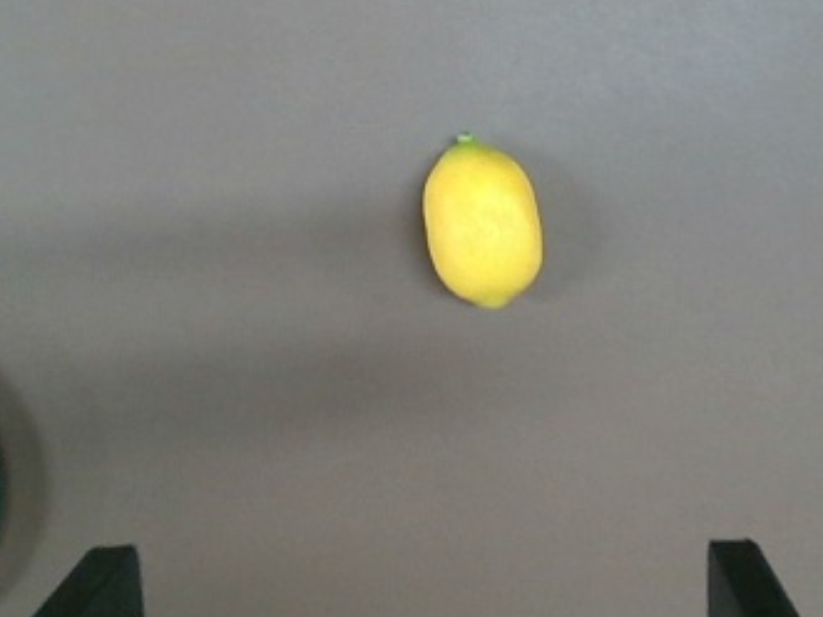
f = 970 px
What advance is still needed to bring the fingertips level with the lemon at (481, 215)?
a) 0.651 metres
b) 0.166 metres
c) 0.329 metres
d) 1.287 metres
c
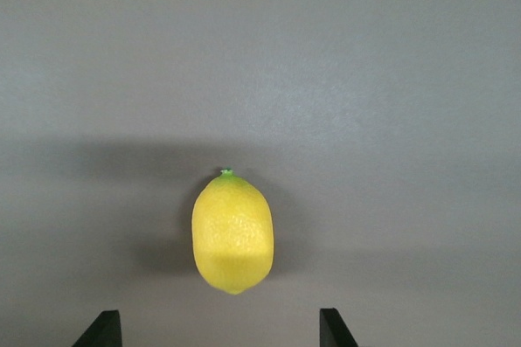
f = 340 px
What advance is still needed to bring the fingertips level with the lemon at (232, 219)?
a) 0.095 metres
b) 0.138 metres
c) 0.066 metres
c
